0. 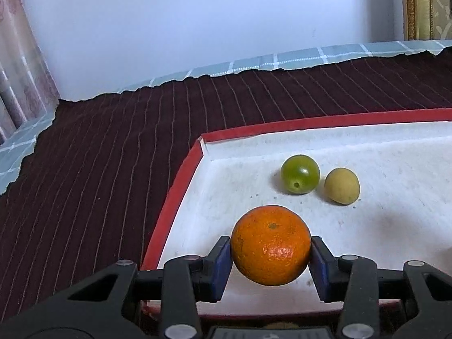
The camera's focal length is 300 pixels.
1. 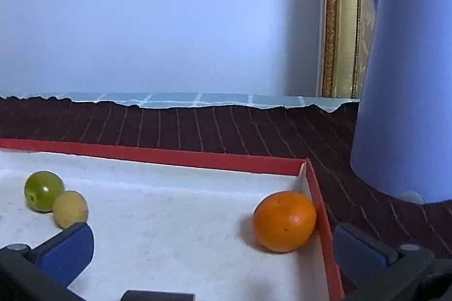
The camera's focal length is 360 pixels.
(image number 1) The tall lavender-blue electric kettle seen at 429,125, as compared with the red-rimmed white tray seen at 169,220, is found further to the right in the image.
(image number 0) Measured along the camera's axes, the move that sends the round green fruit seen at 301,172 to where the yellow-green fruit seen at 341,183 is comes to 31 mm to the right, 9 mm down and 13 mm back.
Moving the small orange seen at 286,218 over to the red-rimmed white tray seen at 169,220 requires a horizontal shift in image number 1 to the left.
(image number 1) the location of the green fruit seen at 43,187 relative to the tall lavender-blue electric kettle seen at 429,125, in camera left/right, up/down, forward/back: 318 mm to the left, 49 mm down and 9 mm back
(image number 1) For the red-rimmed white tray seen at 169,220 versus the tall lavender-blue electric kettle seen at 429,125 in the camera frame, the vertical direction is down.
